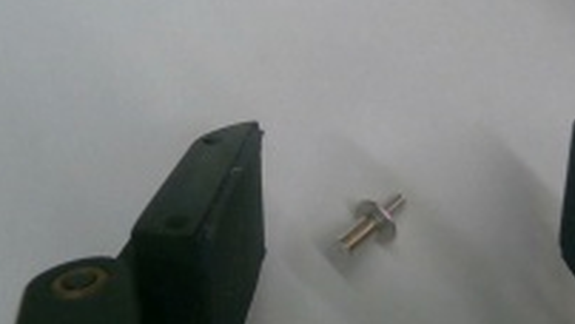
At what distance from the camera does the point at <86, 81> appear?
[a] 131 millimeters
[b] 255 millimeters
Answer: [a] 131 millimeters
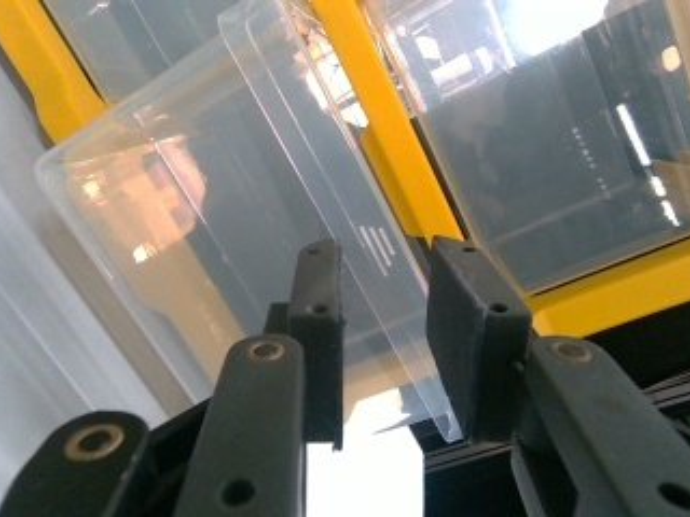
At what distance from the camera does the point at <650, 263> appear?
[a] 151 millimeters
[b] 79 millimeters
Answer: [a] 151 millimeters
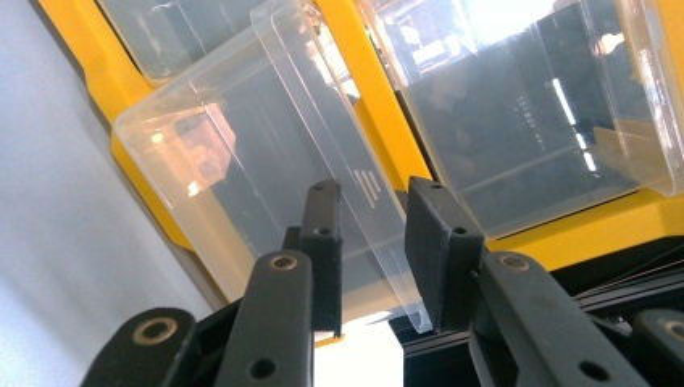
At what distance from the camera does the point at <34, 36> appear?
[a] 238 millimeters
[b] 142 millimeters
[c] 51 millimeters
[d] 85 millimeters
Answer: [b] 142 millimeters
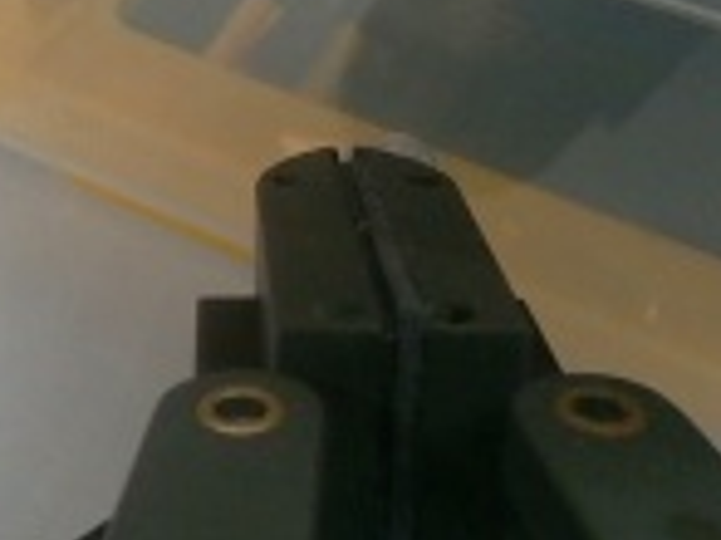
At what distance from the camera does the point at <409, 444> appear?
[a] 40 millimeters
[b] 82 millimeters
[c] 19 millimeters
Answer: [b] 82 millimeters
